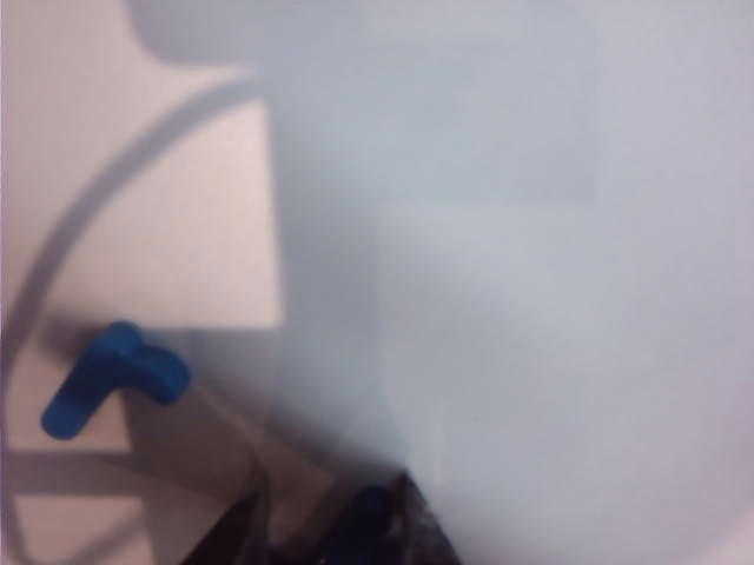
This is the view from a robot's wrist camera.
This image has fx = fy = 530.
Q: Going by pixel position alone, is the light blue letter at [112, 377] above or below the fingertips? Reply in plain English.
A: In the image, the light blue letter at [112, 377] is above the fingertips.
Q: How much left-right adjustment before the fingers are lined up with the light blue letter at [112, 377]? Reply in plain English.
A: With respect to the gripper tips, the lateral displacement of the light blue letter at [112, 377] is 34 mm to the left.
